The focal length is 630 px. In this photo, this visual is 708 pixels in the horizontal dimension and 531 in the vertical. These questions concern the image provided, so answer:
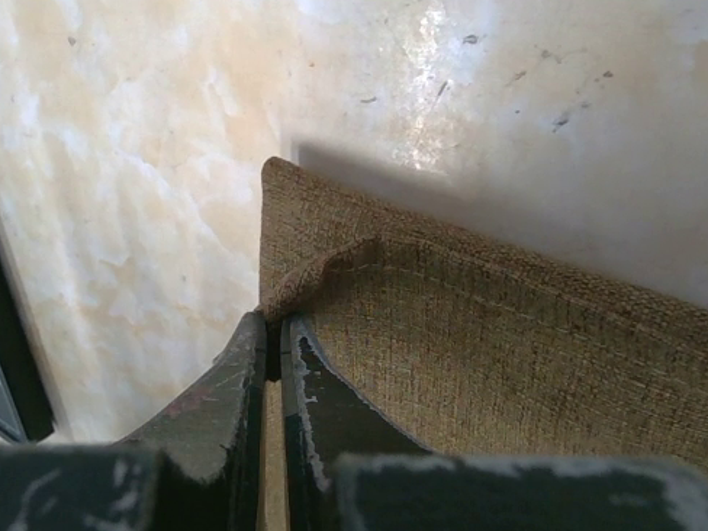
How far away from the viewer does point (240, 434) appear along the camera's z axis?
81 millimetres

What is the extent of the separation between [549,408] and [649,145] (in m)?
0.061

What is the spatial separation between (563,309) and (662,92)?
46mm

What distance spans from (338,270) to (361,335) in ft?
0.065

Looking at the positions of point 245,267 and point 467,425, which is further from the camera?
point 245,267

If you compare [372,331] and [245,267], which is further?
[245,267]

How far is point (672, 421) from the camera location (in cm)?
13.1

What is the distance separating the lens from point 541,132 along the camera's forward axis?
12.8 cm

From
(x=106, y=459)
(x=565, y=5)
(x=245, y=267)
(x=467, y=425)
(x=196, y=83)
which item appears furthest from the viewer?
(x=245, y=267)

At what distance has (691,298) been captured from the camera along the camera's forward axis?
0.125m

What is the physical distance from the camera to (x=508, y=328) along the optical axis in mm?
144

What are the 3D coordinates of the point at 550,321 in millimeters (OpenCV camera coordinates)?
(41, 12, 138)

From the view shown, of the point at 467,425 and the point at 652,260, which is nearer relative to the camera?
the point at 652,260

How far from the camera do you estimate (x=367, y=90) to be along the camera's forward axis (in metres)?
0.148

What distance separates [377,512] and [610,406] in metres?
0.118

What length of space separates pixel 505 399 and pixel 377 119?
0.237ft

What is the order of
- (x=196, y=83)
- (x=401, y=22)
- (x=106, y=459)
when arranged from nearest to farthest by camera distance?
(x=106, y=459)
(x=401, y=22)
(x=196, y=83)

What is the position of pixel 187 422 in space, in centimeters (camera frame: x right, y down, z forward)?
(-2.2, 2.1, 8.1)

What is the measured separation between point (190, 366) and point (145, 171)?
0.081 metres

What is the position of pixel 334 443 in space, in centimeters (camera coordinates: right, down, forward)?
(-0.3, 2.1, 7.6)

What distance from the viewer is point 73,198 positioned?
25.5 cm

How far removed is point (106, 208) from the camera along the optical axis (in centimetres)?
24.1

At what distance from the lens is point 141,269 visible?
0.244 metres
